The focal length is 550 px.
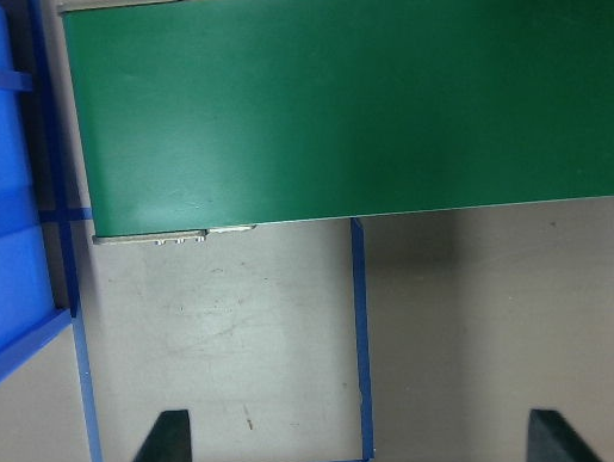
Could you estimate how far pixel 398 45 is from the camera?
362 millimetres

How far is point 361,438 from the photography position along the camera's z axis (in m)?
0.48

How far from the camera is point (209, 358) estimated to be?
475mm

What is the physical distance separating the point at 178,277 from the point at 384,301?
0.567 feet

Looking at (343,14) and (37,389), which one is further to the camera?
(37,389)

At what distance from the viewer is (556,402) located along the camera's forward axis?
47.4cm

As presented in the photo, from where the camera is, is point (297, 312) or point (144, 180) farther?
point (297, 312)

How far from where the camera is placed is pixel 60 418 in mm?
487

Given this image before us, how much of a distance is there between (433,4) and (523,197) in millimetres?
143

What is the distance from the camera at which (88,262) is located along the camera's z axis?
1.516ft

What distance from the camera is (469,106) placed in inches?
14.47

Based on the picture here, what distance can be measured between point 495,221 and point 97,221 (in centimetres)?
30.5

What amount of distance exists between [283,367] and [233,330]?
2.10 inches

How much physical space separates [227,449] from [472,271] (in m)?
0.26

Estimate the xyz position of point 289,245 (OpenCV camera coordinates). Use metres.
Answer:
(-0.015, 0.012, 0.455)

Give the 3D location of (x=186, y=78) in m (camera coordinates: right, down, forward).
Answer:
(-0.080, -0.102, 0.369)

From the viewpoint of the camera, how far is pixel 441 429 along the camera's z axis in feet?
1.58

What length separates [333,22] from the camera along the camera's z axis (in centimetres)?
36.1

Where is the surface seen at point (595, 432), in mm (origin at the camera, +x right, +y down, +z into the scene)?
(252, 176, 478)

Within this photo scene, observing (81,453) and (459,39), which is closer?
(459,39)

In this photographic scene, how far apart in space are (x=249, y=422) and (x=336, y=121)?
273 millimetres
